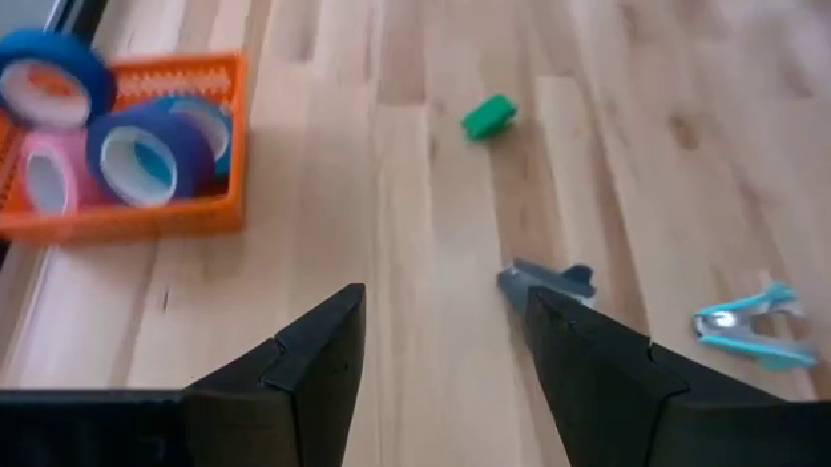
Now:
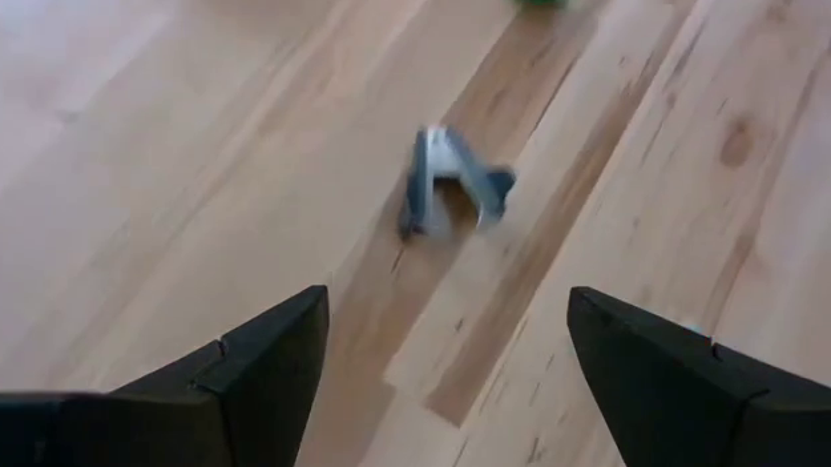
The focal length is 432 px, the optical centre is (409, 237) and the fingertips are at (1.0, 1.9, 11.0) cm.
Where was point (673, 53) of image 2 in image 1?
[600, 106]
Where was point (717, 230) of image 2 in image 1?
[723, 196]
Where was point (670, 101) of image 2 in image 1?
[623, 138]
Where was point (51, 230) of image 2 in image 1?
out of view
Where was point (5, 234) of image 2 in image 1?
out of view
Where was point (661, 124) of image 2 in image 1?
[630, 155]
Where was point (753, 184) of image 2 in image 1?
[717, 150]
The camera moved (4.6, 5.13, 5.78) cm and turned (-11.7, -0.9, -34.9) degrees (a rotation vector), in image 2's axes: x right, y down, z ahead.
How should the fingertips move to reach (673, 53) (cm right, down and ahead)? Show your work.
Same point in image 1: (600, 106)
Lens distortion: small
Without the rotation = (600, 106) rotated by (11.7, 0.9, 34.9) degrees = (689, 156)
Parallax in y = 156 - 53 = 103 px
Pixels from centre = 156 - 237 = -81 px
Depth = (focal length * move down - pixels from centre * move ahead) / parallax = (432 * 5.13 - (-81) * 5.78) / 103 = (2216.16 - (-468.18)) / 103 = 2684.34 / 103 = 26.1 cm
Right of the camera ≈ 16.2 cm
Down from the camera ≈ -11.3 cm
Offset = (right, down, depth) - fingertips = (16.2, -11.3, 26.1) - (1.0, 1.9, 11.0) = (15.2, -13.2, 15.1) cm
Between the fingers? no
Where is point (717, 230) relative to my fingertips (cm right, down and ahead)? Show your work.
Same point in image 1: (723, 196)
Lens distortion: small
Without the rotation = (723, 196) rotated by (11.7, 0.9, 34.9) degrees = (724, 303)
Parallax in y = 303 - 230 = 73 px
Pixels from centre = 303 - 237 = 66 px
Depth = (focal length * move down - pixels from centre * move ahead) / parallax = (432 * 5.13 - 66 * 5.78) / 73 = (2216.16 - 381.48) / 73 = 1834.68 / 73 = 25.1 cm
Right of the camera ≈ 18.1 cm
Down from the camera ≈ -0.4 cm
Offset = (right, down, depth) - fingertips = (18.1, -0.4, 25.1) - (1.0, 1.9, 11.0) = (17.1, -2.3, 14.1) cm
Between the fingers? no
